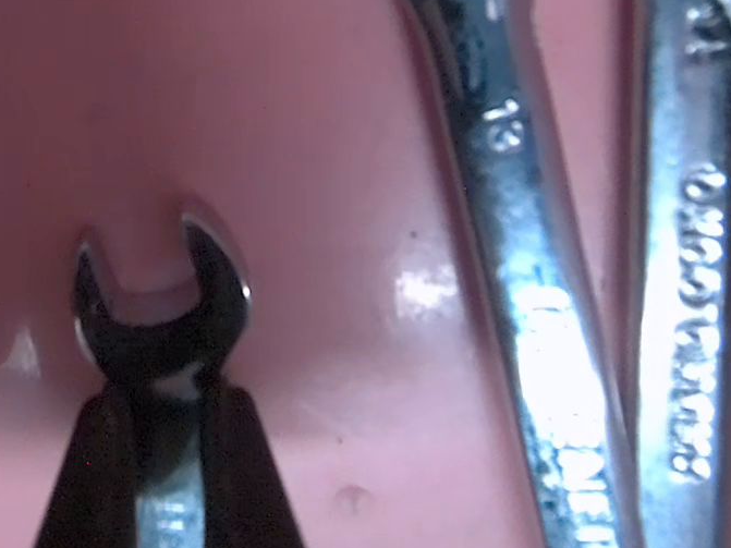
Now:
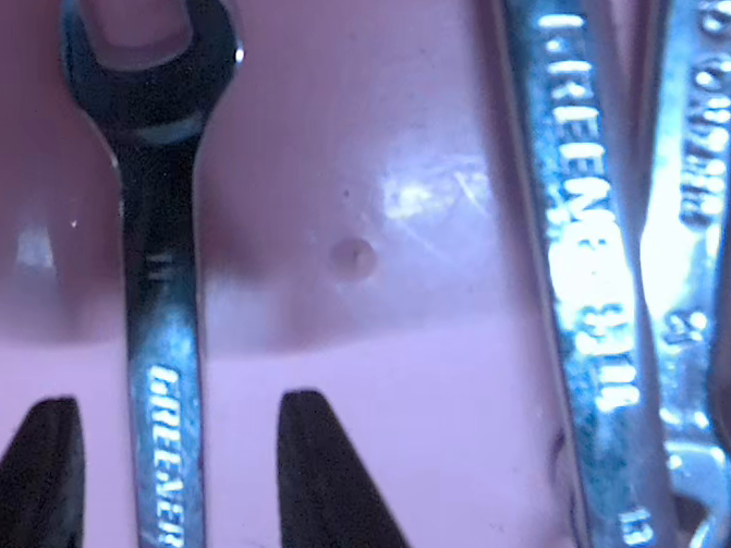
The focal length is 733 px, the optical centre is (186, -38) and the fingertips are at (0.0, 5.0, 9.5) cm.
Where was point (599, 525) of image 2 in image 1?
out of view
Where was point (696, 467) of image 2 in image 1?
out of view
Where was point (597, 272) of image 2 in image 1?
[593, 542]
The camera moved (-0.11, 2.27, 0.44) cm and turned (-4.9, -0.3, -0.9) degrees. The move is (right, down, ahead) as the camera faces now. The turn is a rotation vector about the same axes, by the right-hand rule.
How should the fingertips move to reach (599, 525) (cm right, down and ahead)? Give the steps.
Match in image 1: out of view, so can't triangulate
Depth by eye ≈ 10.4 cm
Right of the camera ≈ 5.9 cm
Down from the camera ≈ 7.5 cm
From the fingertips = (right, down, depth) - fingertips = (5.9, 7.5, 10.4) - (0.0, 5.0, 9.5) = (5.9, 2.5, 0.9) cm
Between the fingers? no
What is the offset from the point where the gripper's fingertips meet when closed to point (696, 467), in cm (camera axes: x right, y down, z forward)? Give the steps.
Match in image 1: out of view, so can't triangulate
Depth by eye ≈ 10.3 cm
Right of the camera ≈ 7.2 cm
Down from the camera ≈ 6.7 cm
From the fingertips = (right, down, depth) - fingertips = (7.2, 6.7, 10.3) - (0.0, 5.0, 9.5) = (7.2, 1.7, 0.8) cm
Between the fingers? no
